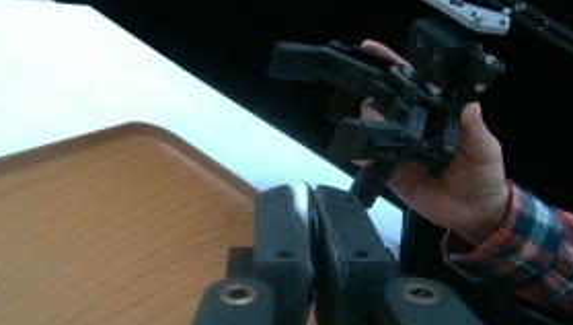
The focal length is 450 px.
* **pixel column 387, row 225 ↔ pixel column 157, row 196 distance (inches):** 11.4
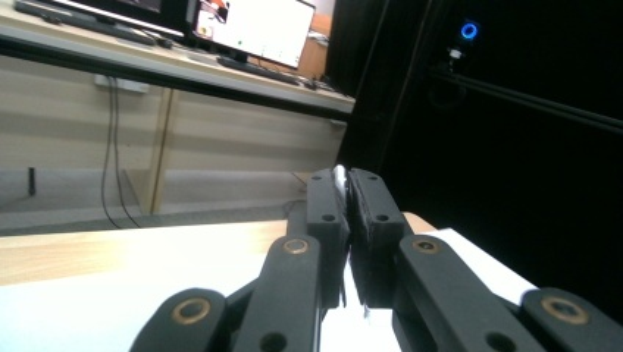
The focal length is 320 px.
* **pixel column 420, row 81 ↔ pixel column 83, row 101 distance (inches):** 50.9
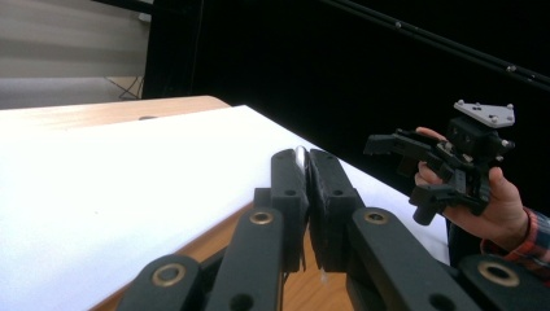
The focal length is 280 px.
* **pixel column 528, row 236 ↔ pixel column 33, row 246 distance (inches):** 20.2
